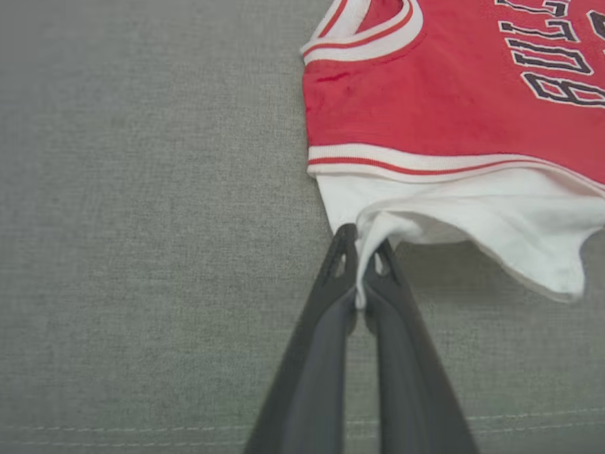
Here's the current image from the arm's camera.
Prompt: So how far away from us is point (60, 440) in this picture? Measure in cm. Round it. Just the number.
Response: 15

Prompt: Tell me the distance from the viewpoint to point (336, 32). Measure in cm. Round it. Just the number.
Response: 22

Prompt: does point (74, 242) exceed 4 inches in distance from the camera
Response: Yes.

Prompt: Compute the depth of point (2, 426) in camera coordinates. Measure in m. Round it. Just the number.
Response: 0.15

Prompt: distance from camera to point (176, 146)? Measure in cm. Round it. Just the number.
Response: 20

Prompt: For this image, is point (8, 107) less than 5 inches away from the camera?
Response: No.

